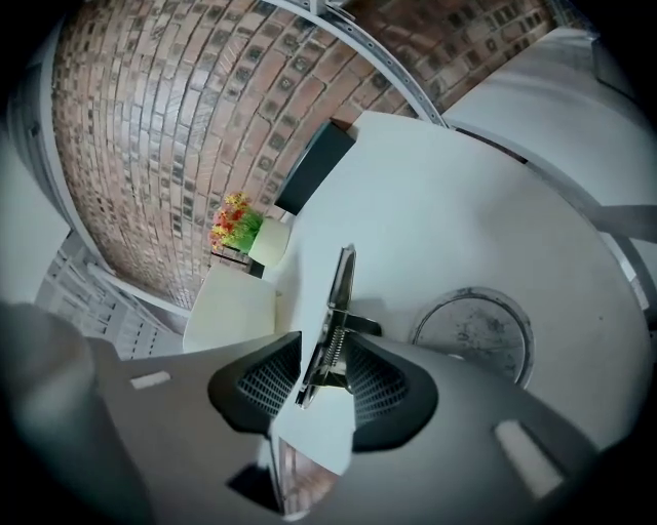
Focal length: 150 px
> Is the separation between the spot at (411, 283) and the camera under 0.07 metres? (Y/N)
N.
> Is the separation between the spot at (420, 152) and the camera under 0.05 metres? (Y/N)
N.
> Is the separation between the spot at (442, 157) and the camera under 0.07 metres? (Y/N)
N.
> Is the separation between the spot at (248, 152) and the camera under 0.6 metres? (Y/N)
Y.
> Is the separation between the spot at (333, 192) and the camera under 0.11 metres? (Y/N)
N.
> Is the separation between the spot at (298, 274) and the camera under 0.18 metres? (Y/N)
N.
